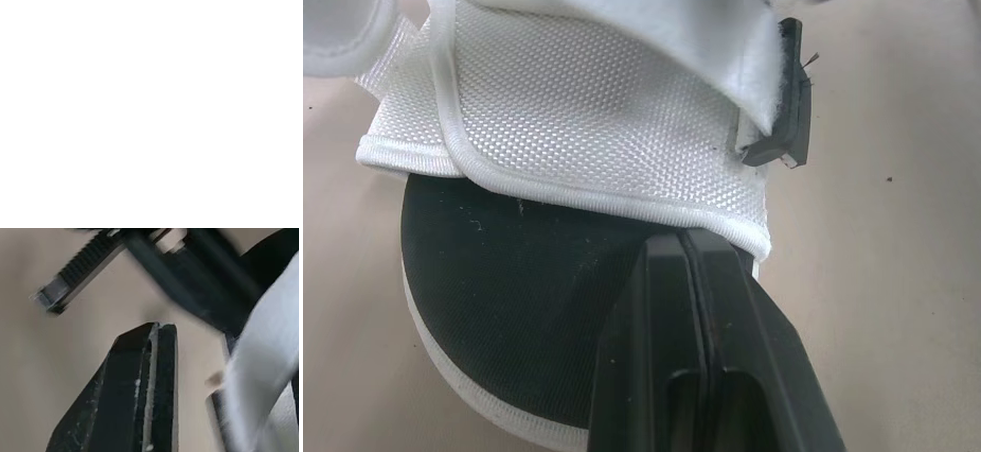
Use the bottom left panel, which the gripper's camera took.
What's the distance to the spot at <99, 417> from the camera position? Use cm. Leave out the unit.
6.7
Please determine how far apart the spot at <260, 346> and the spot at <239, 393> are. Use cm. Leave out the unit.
1.2
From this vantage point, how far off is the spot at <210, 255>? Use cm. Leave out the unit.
13.7
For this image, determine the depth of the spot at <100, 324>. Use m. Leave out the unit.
0.214
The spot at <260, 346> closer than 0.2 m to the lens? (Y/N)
Y
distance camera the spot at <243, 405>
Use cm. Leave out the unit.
9.1
